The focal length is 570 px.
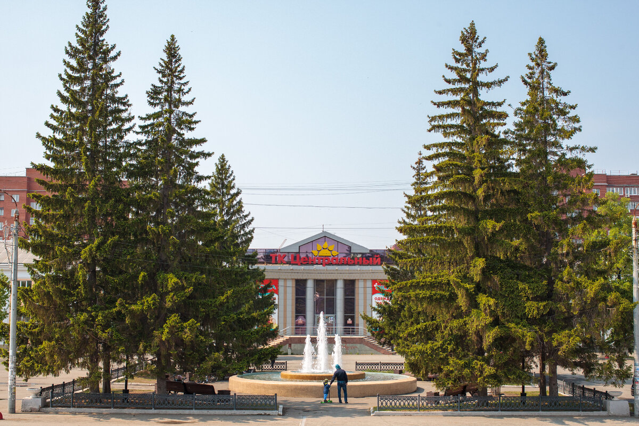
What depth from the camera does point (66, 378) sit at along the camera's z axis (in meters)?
35.4

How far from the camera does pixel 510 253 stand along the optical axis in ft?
70.7

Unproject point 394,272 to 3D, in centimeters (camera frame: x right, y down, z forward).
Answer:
(477, 379, 3634)

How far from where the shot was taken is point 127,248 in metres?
22.4

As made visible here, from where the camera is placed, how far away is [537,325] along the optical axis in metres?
21.1

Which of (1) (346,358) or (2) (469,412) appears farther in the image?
(1) (346,358)

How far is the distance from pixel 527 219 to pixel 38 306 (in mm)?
18508

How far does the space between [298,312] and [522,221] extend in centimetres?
4245

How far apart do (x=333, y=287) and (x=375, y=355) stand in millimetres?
11719

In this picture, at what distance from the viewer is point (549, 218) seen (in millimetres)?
21156

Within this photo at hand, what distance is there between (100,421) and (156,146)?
10.6 meters

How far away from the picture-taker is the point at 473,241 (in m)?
21.5

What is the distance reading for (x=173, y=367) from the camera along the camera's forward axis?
2172 centimetres

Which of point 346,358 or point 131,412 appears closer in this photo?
point 131,412

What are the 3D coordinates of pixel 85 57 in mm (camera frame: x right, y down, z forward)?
(-9540, -6349, 23234)

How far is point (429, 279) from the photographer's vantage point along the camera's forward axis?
21609 millimetres

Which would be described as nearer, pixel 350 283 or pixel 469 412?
pixel 469 412

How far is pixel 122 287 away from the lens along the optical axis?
21.9 metres

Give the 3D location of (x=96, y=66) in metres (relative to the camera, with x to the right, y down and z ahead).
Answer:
(-9.08, -5.96, 23.16)

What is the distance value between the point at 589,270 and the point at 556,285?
143 cm

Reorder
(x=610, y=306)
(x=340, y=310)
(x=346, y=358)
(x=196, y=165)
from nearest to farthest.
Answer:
(x=610, y=306), (x=196, y=165), (x=346, y=358), (x=340, y=310)

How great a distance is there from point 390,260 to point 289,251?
1179cm

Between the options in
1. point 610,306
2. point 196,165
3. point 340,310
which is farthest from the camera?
point 340,310
